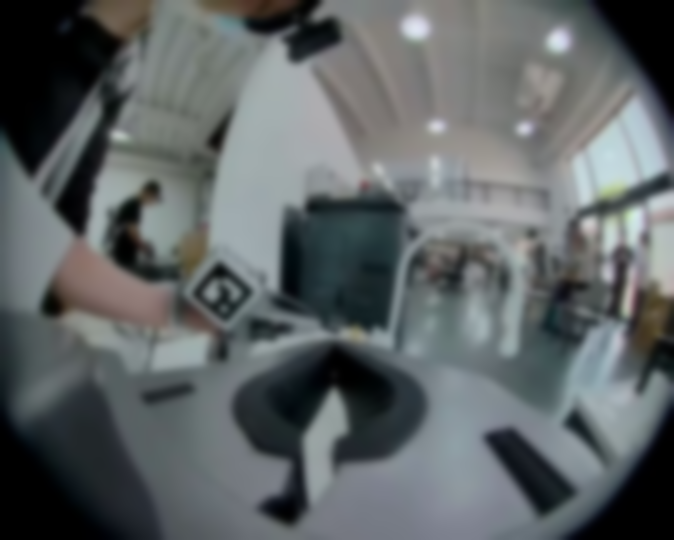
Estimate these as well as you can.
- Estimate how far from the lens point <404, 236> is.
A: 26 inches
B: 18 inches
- A
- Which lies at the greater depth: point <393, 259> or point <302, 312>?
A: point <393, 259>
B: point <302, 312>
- A
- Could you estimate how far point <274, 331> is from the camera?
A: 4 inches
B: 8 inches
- B
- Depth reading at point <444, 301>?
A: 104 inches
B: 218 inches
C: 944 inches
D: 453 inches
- A
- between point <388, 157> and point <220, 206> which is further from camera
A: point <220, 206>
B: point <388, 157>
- B
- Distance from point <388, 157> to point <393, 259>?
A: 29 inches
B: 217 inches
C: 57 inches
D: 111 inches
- B
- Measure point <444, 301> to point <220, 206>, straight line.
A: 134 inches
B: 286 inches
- A
